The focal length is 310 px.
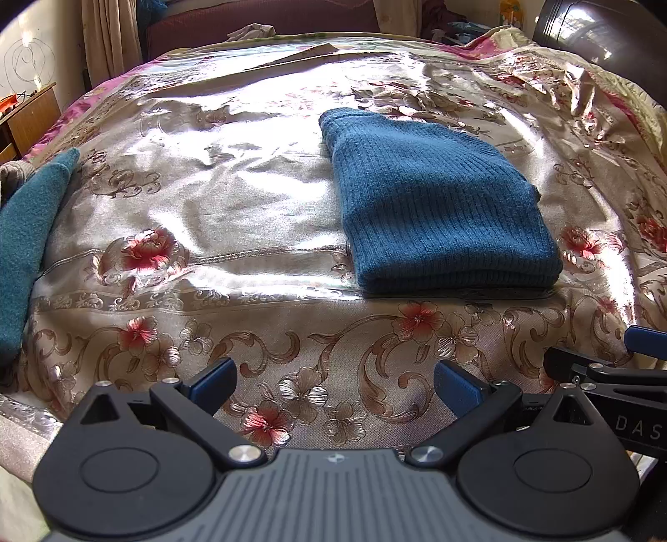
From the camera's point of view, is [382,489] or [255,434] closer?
[382,489]

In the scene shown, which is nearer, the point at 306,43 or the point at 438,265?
the point at 438,265

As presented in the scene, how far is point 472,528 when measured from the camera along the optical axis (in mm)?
36

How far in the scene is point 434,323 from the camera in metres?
0.176

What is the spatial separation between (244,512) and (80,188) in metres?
0.427

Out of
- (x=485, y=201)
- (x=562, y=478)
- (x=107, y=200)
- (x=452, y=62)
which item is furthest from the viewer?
(x=452, y=62)

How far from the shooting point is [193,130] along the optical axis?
370 mm

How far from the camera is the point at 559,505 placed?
35 millimetres

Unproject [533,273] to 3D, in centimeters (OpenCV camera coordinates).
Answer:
(14.3, -1.1, 19.0)

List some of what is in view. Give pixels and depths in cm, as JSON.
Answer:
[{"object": "floral satin bedspread", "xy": [234, 216], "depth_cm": 25.9}]

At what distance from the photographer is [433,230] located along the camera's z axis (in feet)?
0.657

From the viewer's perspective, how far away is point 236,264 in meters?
0.227

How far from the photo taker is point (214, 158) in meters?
0.320

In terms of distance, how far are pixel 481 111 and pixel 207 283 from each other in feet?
1.636

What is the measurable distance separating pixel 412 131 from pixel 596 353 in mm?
278

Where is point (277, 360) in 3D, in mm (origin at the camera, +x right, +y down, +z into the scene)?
(-33, 41, 176)

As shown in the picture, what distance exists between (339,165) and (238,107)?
28.5 centimetres

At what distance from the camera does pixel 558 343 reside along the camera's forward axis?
16.8 cm
